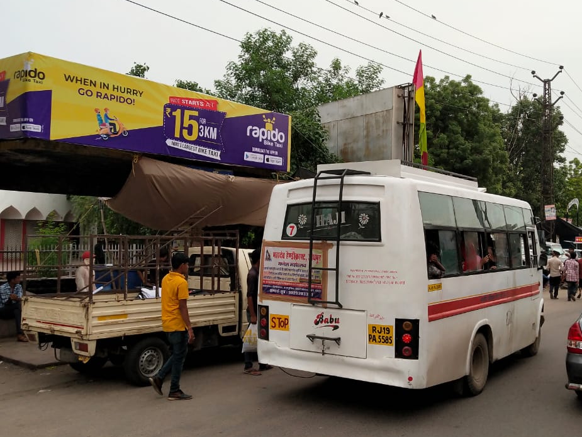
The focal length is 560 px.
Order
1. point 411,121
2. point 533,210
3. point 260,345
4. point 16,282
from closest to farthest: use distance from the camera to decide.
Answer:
point 260,345 → point 16,282 → point 411,121 → point 533,210

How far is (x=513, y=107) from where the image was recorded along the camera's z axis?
36757mm

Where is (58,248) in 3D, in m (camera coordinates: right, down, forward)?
(-3.22, 0.41, 7.99)

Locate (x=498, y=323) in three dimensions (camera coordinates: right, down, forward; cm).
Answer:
(282, 143, 750)

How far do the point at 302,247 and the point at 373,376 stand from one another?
1634 millimetres

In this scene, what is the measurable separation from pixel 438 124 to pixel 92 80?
1940cm

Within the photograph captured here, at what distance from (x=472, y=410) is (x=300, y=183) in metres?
3.27

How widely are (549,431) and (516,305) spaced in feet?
9.77

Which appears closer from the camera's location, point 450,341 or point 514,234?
point 450,341

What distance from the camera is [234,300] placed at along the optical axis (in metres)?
8.95

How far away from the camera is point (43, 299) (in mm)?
7781

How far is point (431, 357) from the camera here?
578cm

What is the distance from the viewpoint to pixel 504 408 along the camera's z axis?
6341 mm

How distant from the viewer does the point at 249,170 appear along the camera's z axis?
13027 mm

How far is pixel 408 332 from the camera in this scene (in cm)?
567

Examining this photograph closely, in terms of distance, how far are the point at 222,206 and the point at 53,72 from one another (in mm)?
3695

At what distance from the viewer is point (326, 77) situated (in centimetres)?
2453

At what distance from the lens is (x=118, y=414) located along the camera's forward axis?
6415 millimetres

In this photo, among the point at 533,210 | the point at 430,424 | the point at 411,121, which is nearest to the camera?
the point at 430,424

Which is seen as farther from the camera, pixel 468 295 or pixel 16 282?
pixel 16 282

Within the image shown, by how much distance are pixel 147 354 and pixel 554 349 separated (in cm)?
713

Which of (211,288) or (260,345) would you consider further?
(211,288)

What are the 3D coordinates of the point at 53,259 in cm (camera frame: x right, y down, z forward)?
(-719, 123, 1746)
